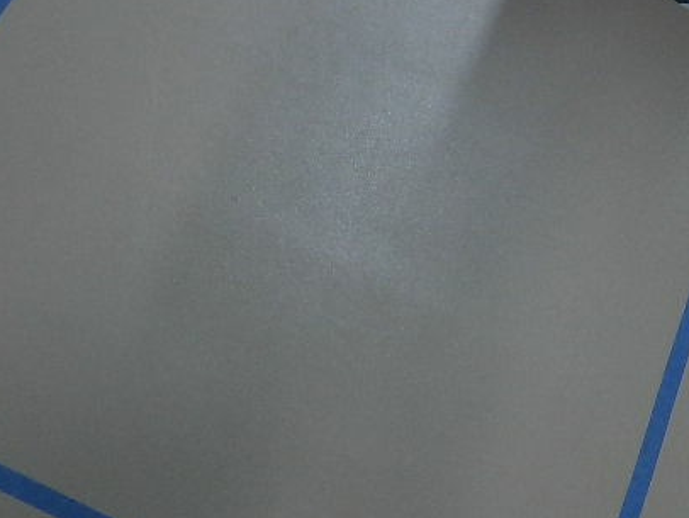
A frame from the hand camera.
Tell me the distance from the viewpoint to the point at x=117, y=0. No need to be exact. 41 centimetres
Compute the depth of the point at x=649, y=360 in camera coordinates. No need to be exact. 41 centimetres
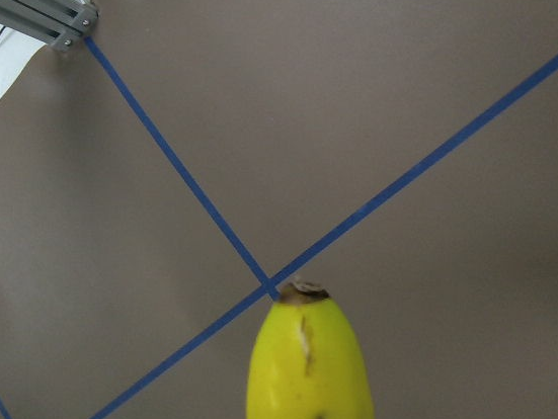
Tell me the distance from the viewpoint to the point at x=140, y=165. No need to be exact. 53 centimetres
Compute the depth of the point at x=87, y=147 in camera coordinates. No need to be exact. 55 centimetres
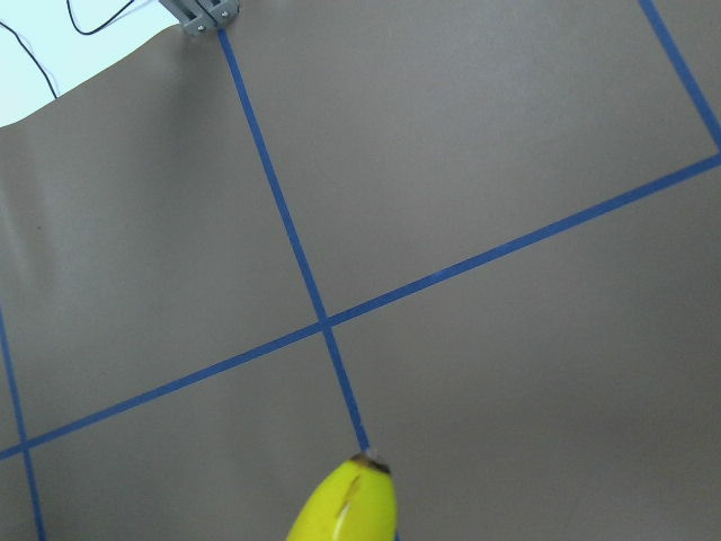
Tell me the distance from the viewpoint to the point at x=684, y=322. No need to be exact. 44 centimetres
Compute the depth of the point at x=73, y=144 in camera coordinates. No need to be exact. 65 centimetres
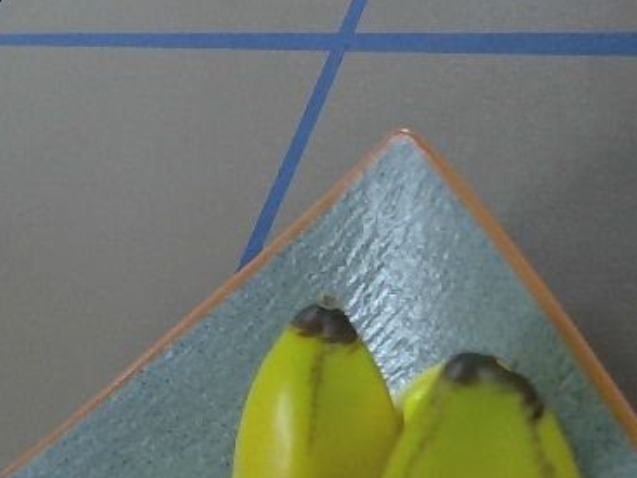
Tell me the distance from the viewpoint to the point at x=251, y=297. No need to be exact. 28 centimetres
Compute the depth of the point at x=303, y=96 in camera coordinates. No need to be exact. 39 centimetres
